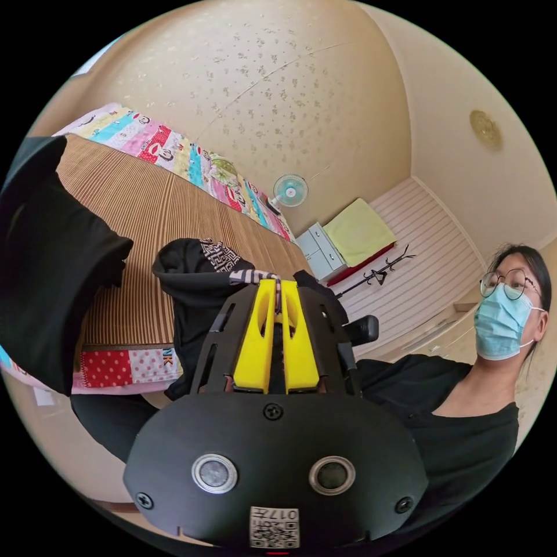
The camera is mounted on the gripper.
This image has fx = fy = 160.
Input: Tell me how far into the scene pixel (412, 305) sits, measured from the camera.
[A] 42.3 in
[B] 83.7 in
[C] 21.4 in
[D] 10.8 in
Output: [B] 83.7 in
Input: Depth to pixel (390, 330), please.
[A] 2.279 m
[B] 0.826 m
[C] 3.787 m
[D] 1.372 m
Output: [A] 2.279 m
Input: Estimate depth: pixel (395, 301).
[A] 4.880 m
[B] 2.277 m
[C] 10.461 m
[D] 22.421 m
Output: [B] 2.277 m
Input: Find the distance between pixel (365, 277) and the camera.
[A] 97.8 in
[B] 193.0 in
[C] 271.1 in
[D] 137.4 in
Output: [A] 97.8 in
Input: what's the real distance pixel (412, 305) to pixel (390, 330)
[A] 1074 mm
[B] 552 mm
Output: [B] 552 mm
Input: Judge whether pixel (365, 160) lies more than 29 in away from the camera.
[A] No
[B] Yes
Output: [B] Yes
